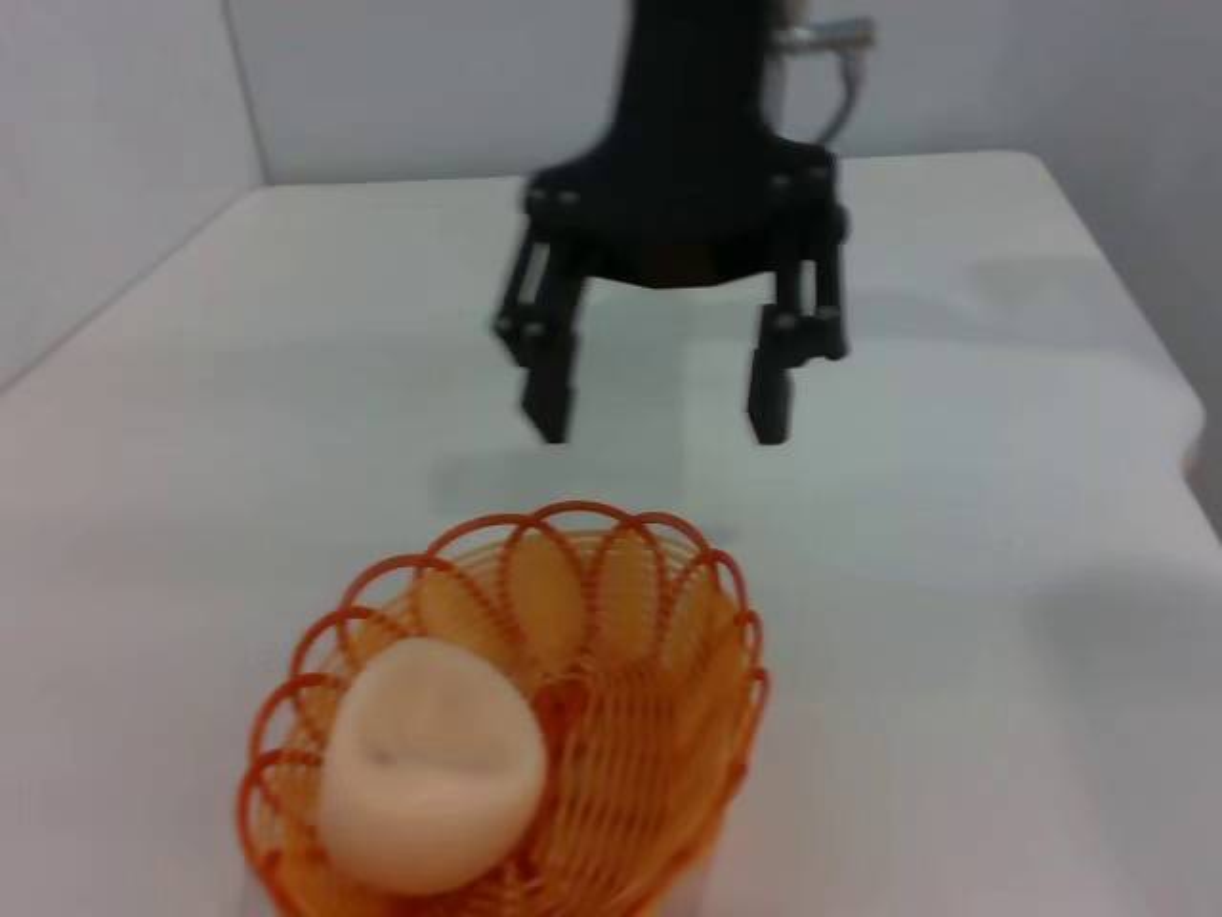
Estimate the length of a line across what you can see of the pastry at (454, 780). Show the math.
Physical span ≈ 5.4 cm
Opposite edges: (329, 739), (536, 808)
Apparent span = √((536 - 329)² + (808 - 739)²) = 218 px
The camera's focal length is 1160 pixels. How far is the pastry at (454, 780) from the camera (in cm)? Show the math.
Depth = focal length · physical span / apparent span = 1160 · 5.4 / 218 = 28.7 cm
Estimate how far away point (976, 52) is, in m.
0.803
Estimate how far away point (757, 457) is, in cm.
50.3
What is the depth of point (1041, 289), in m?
0.630
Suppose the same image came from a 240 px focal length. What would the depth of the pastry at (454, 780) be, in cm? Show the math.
Depth = focal length · physical span / apparent span = 240 · 5.4 / 218 = 5.9 cm
